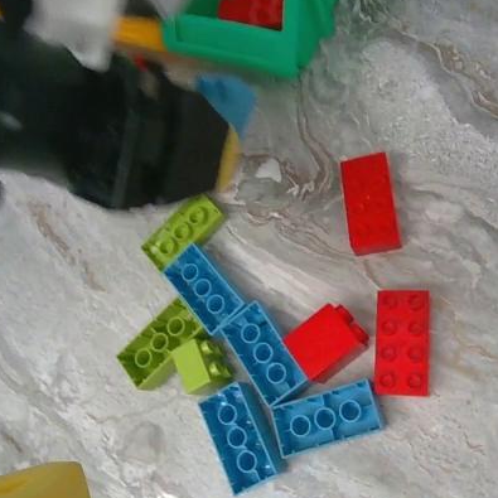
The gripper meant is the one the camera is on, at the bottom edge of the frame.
How far up or down in the gripper frame must the TCP shift to be aligned with the green open-top plastic bin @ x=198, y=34, in mm? -> up: 92
How far ahead along the tool axis is the green open-top plastic bin from the TCP, in mm? Digits only. -> 351
What is the depth gap between the gripper fingertips and the small blue brick @ x=240, y=431, along the approach direction only, in mm? Digits only. -> 178
Is the green open-top plastic bin left or right of the gripper, and by how much, in mm? -> left: 85
Does the end effector need a leftward or rightward shift to align with the red rectangular plastic brick @ x=402, y=309? -> right
Check: the small blue brick @ x=240, y=431 lies to the left of the end effector? -> Yep
How much approach distance remains between the fingertips and the red rectangular plastic brick @ x=402, y=309, in mm? Digits only. -> 199
